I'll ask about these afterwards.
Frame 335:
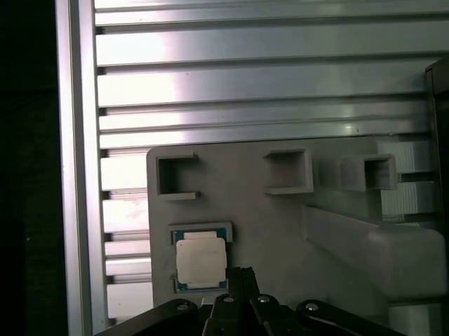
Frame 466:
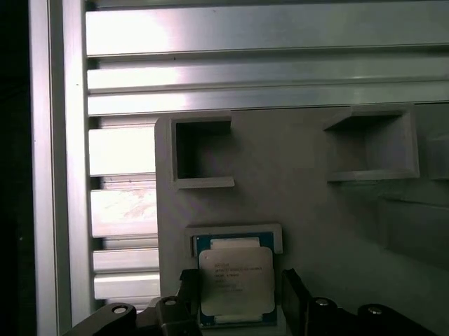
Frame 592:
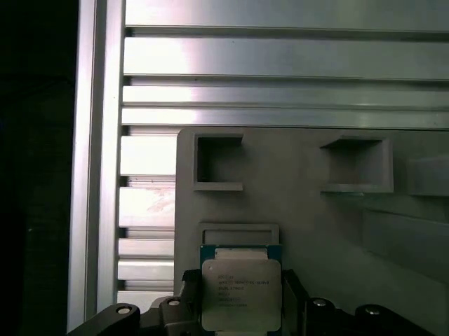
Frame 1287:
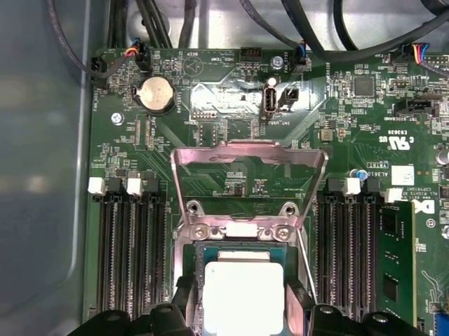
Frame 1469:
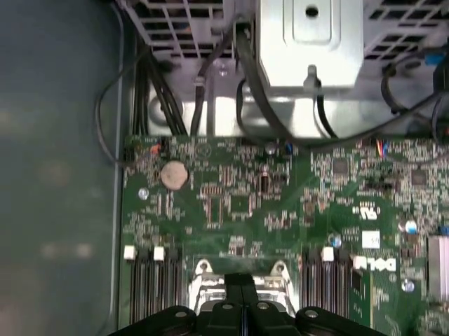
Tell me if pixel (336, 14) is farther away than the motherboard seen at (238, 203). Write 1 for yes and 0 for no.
0
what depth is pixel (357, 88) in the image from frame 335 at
About 27.0 centimetres.
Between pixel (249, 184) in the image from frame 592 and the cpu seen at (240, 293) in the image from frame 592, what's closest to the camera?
The cpu seen at (240, 293) in the image from frame 592.
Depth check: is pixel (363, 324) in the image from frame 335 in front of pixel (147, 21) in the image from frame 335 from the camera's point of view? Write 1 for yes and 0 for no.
1
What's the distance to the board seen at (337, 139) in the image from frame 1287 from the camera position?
About 16.3 centimetres.
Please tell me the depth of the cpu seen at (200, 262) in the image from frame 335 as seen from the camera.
About 24.0 centimetres.
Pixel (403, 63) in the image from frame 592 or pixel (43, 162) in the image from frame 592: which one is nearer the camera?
Pixel (403, 63) in the image from frame 592.
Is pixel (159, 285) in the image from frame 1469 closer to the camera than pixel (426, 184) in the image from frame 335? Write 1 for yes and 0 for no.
1
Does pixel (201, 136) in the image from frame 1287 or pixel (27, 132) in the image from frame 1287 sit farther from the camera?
Pixel (201, 136) in the image from frame 1287.
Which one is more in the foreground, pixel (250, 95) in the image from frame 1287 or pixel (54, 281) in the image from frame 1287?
Pixel (54, 281) in the image from frame 1287.
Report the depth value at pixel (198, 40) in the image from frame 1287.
About 18.3 centimetres.
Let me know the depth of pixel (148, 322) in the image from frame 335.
About 9.4 centimetres.
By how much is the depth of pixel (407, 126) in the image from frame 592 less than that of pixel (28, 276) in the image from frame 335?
85.3 centimetres.
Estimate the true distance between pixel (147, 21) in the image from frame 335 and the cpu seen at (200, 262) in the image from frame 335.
About 23.3 centimetres.
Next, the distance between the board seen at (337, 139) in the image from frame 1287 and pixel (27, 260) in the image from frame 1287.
About 16.7 centimetres.
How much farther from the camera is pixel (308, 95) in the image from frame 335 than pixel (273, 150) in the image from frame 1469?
6.3 centimetres.
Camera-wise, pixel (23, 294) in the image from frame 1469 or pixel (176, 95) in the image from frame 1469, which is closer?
Pixel (23, 294) in the image from frame 1469.
